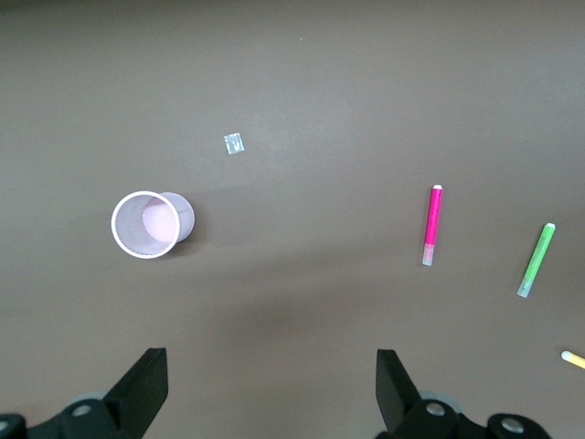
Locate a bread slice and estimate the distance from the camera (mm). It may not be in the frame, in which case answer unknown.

unknown

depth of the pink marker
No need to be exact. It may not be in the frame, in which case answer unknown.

574 mm

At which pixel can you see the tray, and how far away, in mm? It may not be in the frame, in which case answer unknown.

unknown

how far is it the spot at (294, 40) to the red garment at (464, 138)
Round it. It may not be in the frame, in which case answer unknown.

unknown

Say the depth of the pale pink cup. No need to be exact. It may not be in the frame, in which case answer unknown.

551 mm

